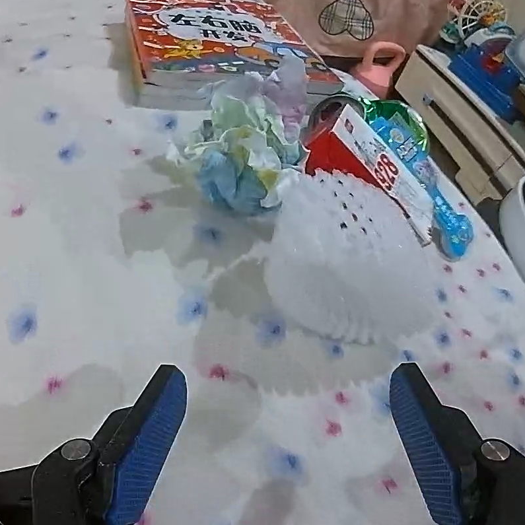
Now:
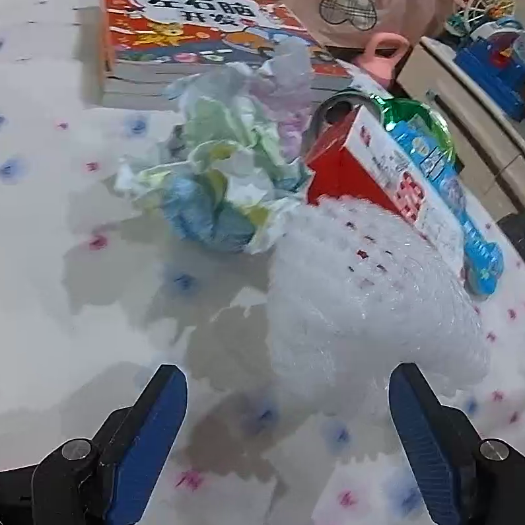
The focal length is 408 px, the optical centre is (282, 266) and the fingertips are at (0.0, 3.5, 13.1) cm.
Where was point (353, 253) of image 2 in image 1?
[339, 213]
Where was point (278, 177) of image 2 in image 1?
[283, 154]
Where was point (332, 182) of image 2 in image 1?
[323, 159]
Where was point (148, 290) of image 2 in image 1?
[185, 240]
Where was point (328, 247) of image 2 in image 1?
[319, 208]
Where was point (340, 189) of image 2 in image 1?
[330, 164]
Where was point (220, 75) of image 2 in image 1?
[242, 81]
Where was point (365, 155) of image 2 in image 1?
[349, 140]
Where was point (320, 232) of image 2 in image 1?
[314, 196]
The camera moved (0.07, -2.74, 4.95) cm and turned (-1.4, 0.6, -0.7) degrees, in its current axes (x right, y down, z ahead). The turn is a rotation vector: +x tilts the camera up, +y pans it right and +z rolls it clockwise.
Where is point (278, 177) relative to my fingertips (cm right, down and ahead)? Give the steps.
In image 1: (283, 154)
Lens distortion: too large to triangulate
Estimated depth: about 13.6 cm
Right of the camera = (x - centre x) * depth / focal length = (278 - 282) * 13.6 / 408 = -0.1 cm
Down from the camera = (y - centre y) * depth / focal length = (177 - 266) * 13.6 / 408 = -3.0 cm
From the fingertips = (right, down, depth) - fingertips = (-0.1, -3.0, 13.6) - (0.0, 3.5, 13.1) = (-0.1, -6.5, 0.5) cm
Between the fingers? no
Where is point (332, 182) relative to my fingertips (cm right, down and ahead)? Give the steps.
In image 1: (323, 159)
Lens distortion: too large to triangulate
Estimated depth: about 15.0 cm
Right of the camera = (x - centre x) * depth / focal length = (332 - 282) * 15.0 / 408 = 1.8 cm
Down from the camera = (y - centre y) * depth / focal length = (182 - 266) * 15.0 / 408 = -3.1 cm
From the fingertips = (right, down, depth) - fingertips = (1.8, -3.1, 15.0) - (0.0, 3.5, 13.1) = (1.8, -6.6, 1.9) cm
Between the fingers? no
